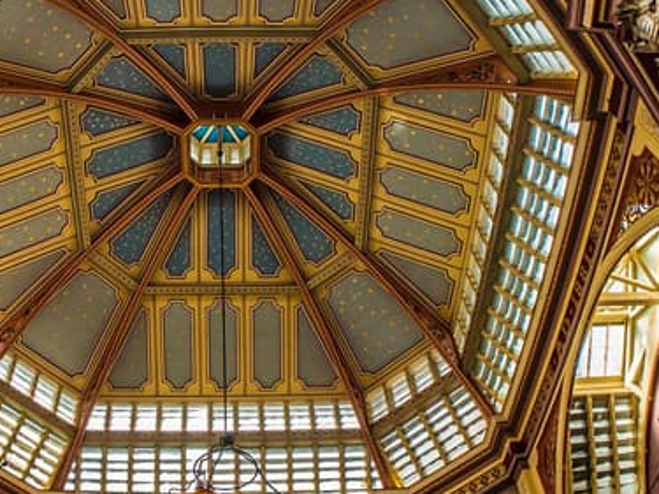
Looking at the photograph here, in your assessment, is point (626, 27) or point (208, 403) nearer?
point (626, 27)

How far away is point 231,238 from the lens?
30661 mm

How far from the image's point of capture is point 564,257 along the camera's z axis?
2349 centimetres

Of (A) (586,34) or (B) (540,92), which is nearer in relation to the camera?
(A) (586,34)

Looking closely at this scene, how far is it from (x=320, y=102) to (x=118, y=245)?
7.61 meters

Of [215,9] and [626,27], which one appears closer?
[626,27]

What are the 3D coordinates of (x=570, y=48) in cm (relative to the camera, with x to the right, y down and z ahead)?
(423, -352, 1936)

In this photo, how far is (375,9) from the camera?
24.4 m

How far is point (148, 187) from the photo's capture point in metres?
29.2

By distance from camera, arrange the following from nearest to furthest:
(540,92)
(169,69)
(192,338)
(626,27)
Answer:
(626,27), (540,92), (169,69), (192,338)

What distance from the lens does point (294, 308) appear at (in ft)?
103

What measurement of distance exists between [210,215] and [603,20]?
54.0 feet

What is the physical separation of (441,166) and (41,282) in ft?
37.3

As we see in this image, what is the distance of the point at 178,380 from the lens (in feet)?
102

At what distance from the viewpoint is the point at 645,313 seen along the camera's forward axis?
24554 millimetres

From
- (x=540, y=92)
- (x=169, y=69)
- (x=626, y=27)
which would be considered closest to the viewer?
(x=626, y=27)

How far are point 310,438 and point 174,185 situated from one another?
27.4 feet

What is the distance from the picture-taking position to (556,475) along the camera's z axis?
24.9 metres

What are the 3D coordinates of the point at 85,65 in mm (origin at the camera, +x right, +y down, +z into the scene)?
(-6020, -4466, 25508)

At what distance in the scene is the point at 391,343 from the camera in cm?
3088

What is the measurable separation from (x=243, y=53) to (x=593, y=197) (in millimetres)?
9333

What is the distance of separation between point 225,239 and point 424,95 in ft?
24.8

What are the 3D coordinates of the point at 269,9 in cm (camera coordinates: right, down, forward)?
(-144, -562, 2502)
